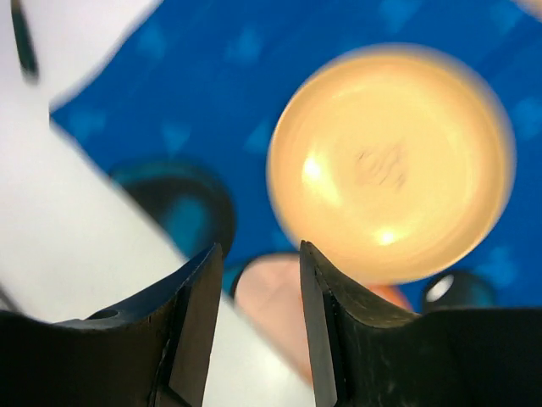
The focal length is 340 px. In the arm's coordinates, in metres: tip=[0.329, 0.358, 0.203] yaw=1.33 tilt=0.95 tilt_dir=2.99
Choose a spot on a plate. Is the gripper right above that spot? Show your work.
Plate: pixel (392, 153)
Where the gripper would land: (289, 238)
Offset right in the picture ~ 0.094 m
Offset up in the picture ~ 0.076 m
Picture right, in the arm's axes = (cos(yaw), sin(yaw)) = (cos(1.33), sin(1.33)) = (0.238, 0.971)
Picture up, in the arm's axes = (-sin(yaw), cos(yaw)) = (-0.971, 0.238)
Move = offset right * picture right + offset up * picture up = 0.094 * (0.238, 0.971) + 0.076 * (-0.971, 0.238) = (-0.051, 0.109) m
New position = tip + move = (0.329, 0.358) + (-0.051, 0.109) = (0.278, 0.467) m
Length of the move = sqrt((-0.051)**2 + 0.109**2) = 0.120 m
Lined up (within 0.02 m)? 0.120 >= 0.02, so no
